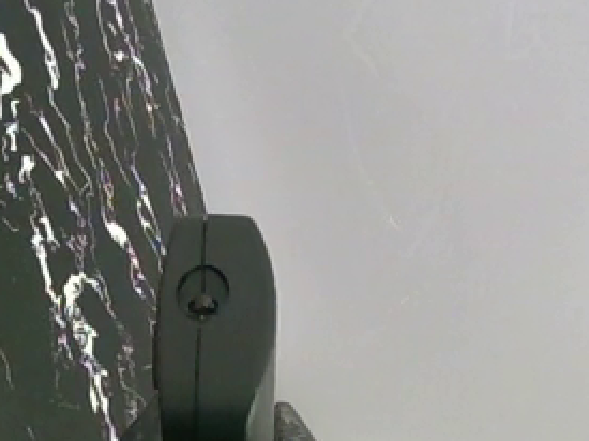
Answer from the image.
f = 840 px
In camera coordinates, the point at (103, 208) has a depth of 56.2 cm.
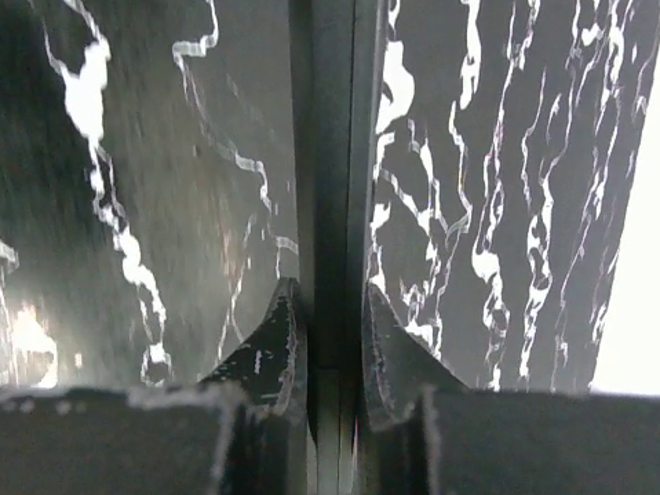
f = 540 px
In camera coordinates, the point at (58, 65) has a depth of 15.7 cm.
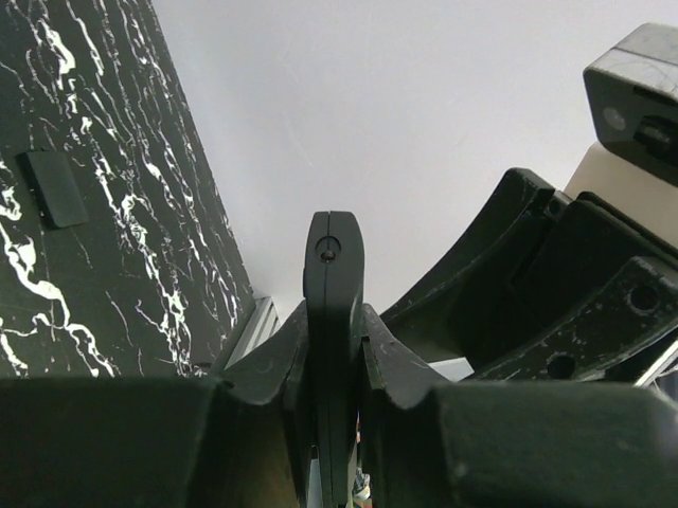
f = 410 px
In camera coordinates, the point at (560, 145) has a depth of 68.1 cm.
